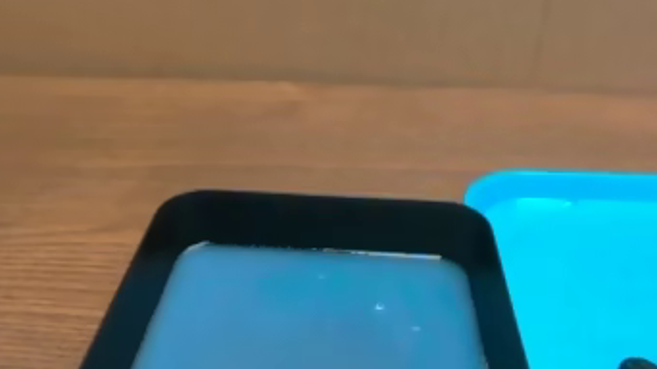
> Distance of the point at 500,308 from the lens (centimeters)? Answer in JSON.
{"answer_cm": 31.0}
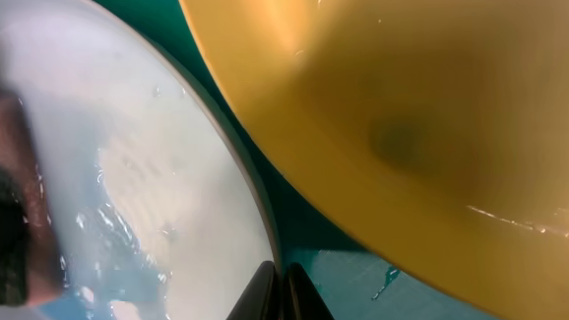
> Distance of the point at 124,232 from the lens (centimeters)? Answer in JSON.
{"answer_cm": 13.2}
